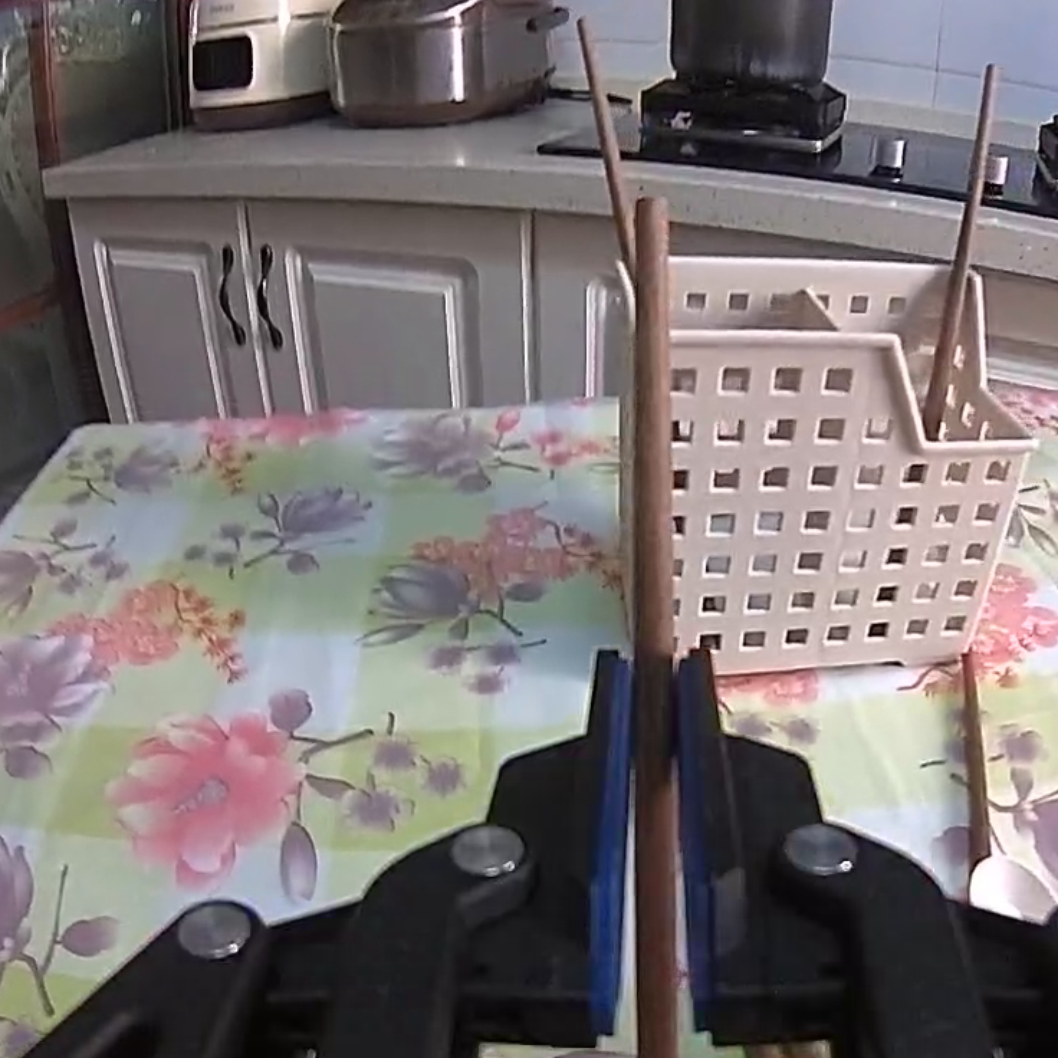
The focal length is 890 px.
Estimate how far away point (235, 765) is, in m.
0.29
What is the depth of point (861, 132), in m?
1.06
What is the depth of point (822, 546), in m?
0.32
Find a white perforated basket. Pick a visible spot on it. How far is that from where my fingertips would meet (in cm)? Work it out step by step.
Where the fingertips would meet: at (652, 694), depth ≈ 13.1 cm
White perforated basket: at (830, 536), depth ≈ 31.2 cm
Ahead = object depth − fingertip depth = 31.2 − 13.1 = 18.1 cm
Right of the fingertips ≈ 6.3 cm
Down from the fingertips ≈ -0.8 cm
Straight-line distance = √(ahead² + right² + down²) = √(18.1² + 6.3² + (-0.8)²) = 19.2 cm
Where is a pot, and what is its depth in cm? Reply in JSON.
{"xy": [749, 12], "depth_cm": 88.0}
